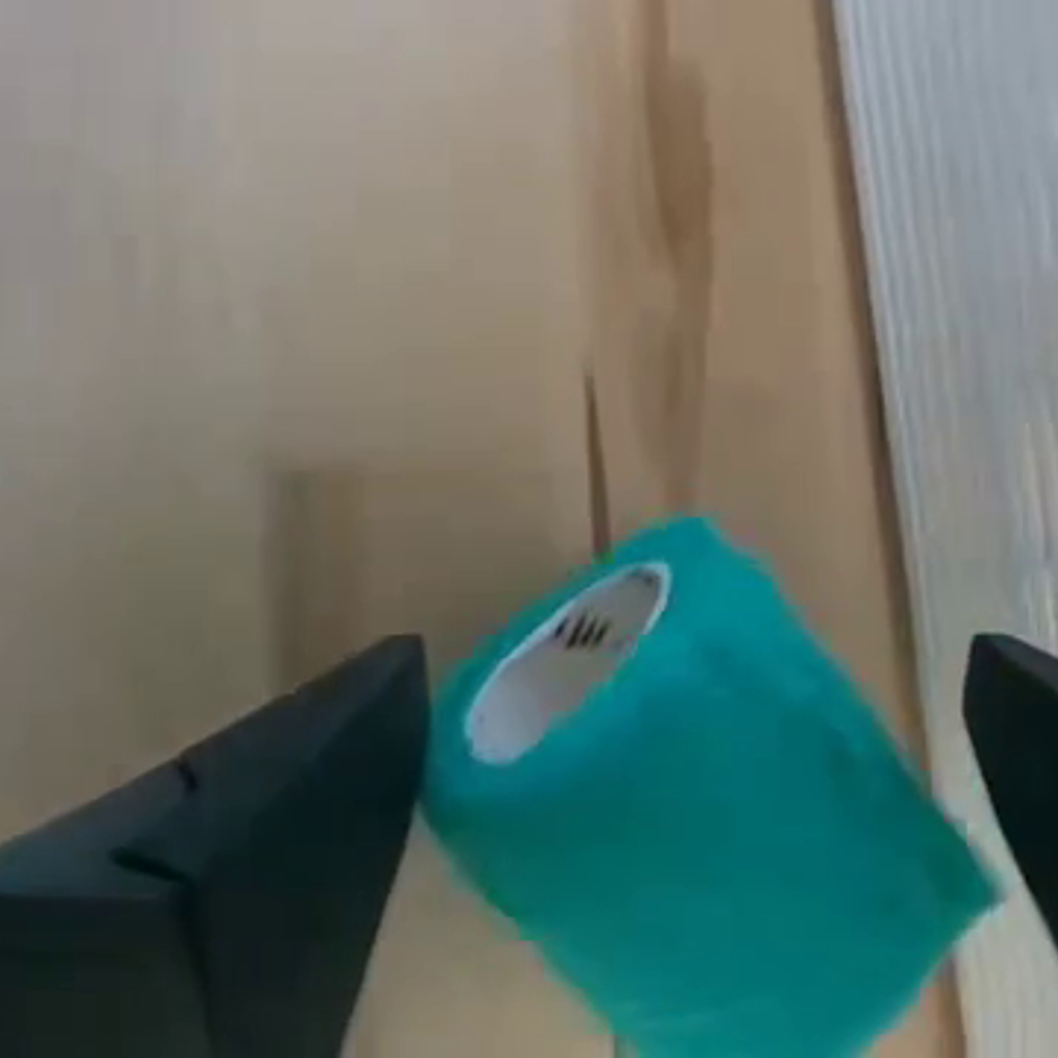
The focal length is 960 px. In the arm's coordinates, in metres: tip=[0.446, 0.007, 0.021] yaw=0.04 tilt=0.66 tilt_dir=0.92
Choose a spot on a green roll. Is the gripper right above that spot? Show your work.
Green roll: pixel (697, 780)
Where the gripper would land: (613, 681)
Error right in the image ~ -0.014 m, ignoring height (the point only appears right of the landing spot because of the viewpoint)
Error up in the image ~ -0.007 m
Image right, in the arm's axes = (cos(yaw), sin(yaw)) = (cos(0.04), sin(0.04)) = (0.999, 0.040)
Image up, in the arm's axes = (-sin(yaw), cos(yaw)) = (-0.040, 0.999)
Move = error right * image right + error up * image up = -0.014 * (0.999, 0.040) + (-0.007) * (-0.040, 0.999) = (-0.014, -0.008) m
Goal = tip + move = (0.446, 0.007) + (-0.014, -0.008) = (0.432, -0.001) m
Distance to move = sqrt((-0.014)**2 + (-0.008)**2) = 0.016 m
Lined up (within 0.02 m)? 0.016 < 0.02, so yes
